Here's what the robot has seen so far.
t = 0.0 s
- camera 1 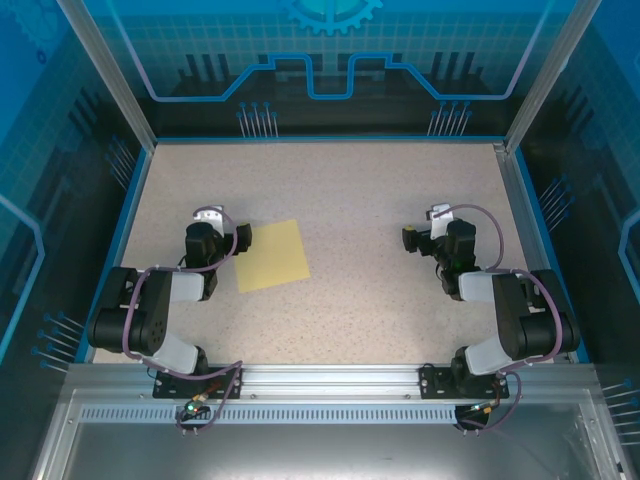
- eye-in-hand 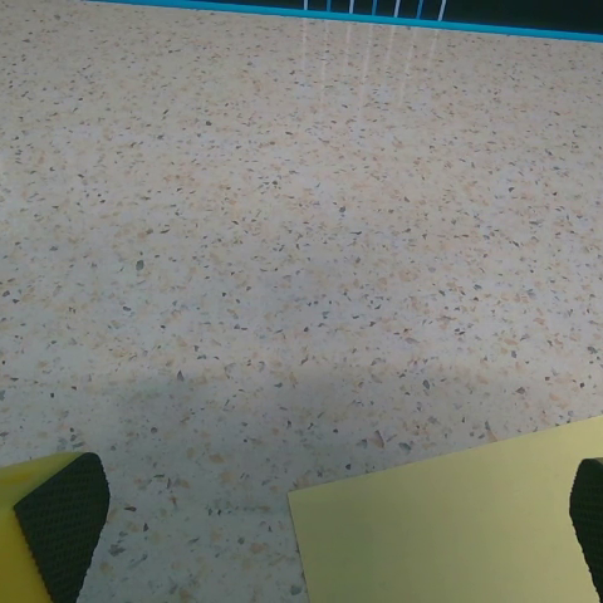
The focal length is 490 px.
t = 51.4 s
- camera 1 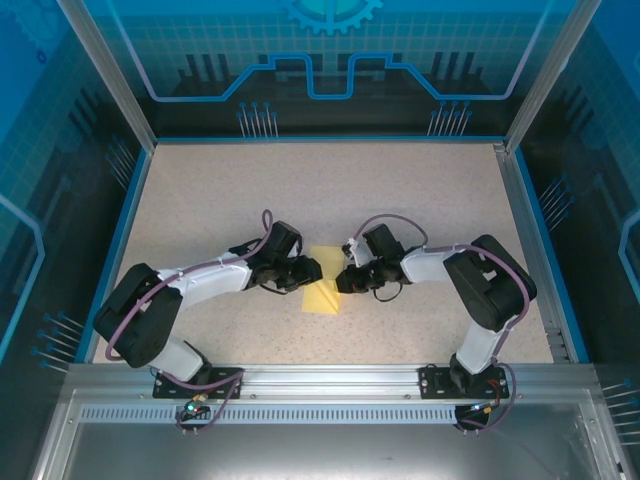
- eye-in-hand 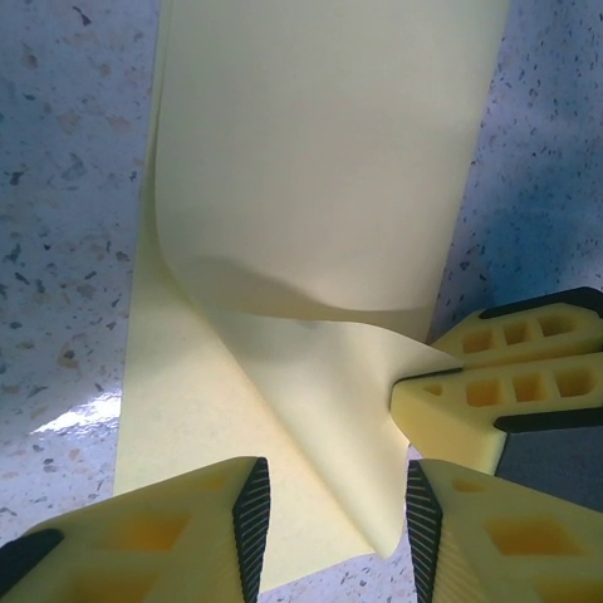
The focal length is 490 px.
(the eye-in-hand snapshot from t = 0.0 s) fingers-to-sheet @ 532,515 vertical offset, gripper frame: 6 cm down
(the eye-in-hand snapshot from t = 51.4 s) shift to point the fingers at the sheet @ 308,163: 1 cm to the left, 5 cm up
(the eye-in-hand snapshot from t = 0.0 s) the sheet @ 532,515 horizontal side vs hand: right
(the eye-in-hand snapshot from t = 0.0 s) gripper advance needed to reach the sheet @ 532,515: 4 cm
